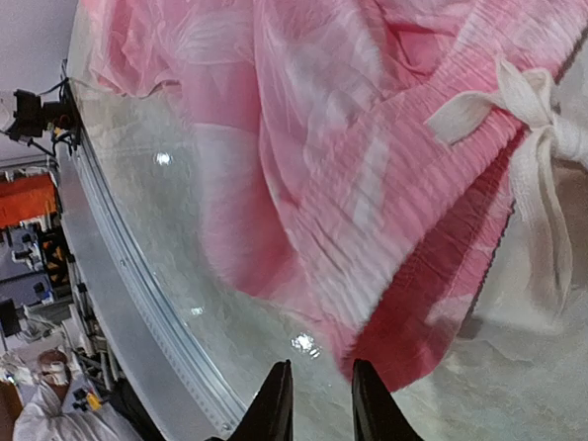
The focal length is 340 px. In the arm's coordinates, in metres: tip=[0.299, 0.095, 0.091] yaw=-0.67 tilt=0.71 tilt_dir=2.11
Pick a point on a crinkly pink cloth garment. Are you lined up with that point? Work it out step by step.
Crinkly pink cloth garment: at (346, 218)
Where the gripper would land, going straight down: (413, 295)
Gap right in the picture ≈ -0.020 m
Gap up in the picture ≈ 0.039 m
Picture right, in the arm's axes = (cos(yaw), sin(yaw)) = (cos(-0.67), sin(-0.67)) = (0.784, -0.621)
Picture up, in the arm's axes = (-sin(yaw), cos(yaw)) = (0.621, 0.784)
Move = gap right * picture right + gap up * picture up = -0.020 * (0.784, -0.621) + 0.039 * (0.621, 0.784) = (0.009, 0.043) m
Goal = tip + move = (0.299, 0.095) + (0.009, 0.043) = (0.308, 0.138) m
Distance to move = sqrt(0.009^2 + 0.043^2) = 0.044 m
Lined up (within 0.02 m)? 0.044 >= 0.02, so no
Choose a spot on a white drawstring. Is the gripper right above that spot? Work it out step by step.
White drawstring: at (524, 95)
Where the gripper would land, going straight down: (413, 295)
Gap right in the picture ≈ 0.043 m
Gap up in the picture ≈ 0.086 m
Picture right, in the arm's axes = (cos(yaw), sin(yaw)) = (cos(-0.67), sin(-0.67)) = (0.784, -0.621)
Picture up, in the arm's axes = (-sin(yaw), cos(yaw)) = (0.621, 0.784)
Move = gap right * picture right + gap up * picture up = 0.043 * (0.784, -0.621) + 0.086 * (0.621, 0.784) = (0.087, 0.041) m
Goal = tip + move = (0.299, 0.095) + (0.087, 0.041) = (0.386, 0.136) m
Distance to move = sqrt(0.087^2 + 0.041^2) = 0.096 m
Lined up (within 0.02 m)? 0.096 >= 0.02, so no
